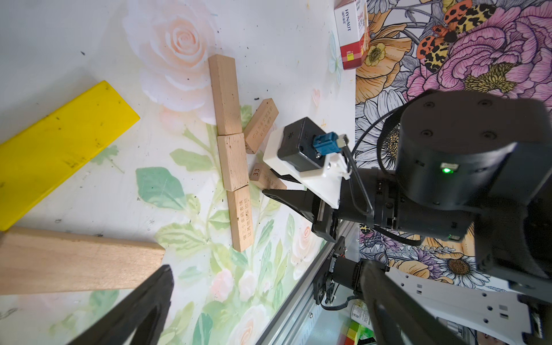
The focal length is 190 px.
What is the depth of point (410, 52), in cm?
57.5
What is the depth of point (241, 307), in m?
0.266
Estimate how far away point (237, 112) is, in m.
0.218
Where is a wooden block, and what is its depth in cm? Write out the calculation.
Position in the image: (49, 261)
Opposite edges: (82, 235), (82, 290)
Size in pixels = 290 − 235 = 55 px
True size ≈ 3.4 cm
Depth = focal length × true size ÷ size in pixels = 190 × 3.4 ÷ 55 = 11.7 cm
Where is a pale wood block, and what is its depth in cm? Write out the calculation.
Position in the image: (238, 197)
Opposite edges: (238, 189), (244, 249)
Size in pixels = √((244 − 238)² + (249 − 189)²) = 60 px
True size ≈ 7.4 cm
Depth = focal length × true size ÷ size in pixels = 190 × 7.4 ÷ 60 = 23.4 cm
